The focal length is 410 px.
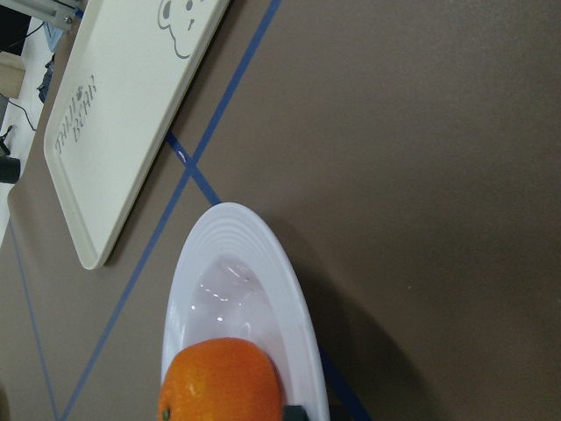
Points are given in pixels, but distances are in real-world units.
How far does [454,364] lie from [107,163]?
397mm

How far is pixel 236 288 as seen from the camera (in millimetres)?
243

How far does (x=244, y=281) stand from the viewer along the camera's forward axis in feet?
0.772

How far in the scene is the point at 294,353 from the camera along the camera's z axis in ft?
0.519

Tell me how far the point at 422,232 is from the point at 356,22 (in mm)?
129

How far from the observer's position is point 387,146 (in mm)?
216

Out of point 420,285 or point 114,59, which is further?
point 114,59

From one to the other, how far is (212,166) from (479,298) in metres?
0.213

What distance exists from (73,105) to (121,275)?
266mm

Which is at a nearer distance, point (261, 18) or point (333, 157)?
point (333, 157)

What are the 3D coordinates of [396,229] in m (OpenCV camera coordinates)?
(0.059, 0.010, 0.209)

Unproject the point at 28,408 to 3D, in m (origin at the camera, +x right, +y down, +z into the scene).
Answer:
(-0.365, 0.287, 0.581)

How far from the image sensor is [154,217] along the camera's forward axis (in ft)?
1.230

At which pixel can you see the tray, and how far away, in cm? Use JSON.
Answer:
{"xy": [123, 114], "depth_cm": 43.1}

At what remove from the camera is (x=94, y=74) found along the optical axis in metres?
0.495

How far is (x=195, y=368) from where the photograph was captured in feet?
0.636

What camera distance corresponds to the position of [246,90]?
0.299m

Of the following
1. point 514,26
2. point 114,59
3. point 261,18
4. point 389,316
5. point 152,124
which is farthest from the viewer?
point 114,59
